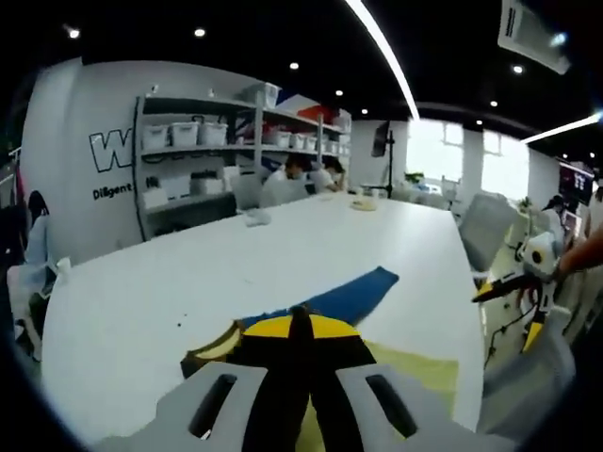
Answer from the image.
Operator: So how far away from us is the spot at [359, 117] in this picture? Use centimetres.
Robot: 512.3 cm.
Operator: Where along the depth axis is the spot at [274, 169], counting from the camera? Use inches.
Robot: 141.4 in.
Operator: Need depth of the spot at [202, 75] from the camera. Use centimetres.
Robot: 194.3 cm.
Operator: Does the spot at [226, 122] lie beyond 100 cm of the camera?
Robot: Yes.
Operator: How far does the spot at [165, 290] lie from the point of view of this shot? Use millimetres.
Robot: 423 mm.
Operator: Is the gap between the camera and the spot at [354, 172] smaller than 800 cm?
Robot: Yes.
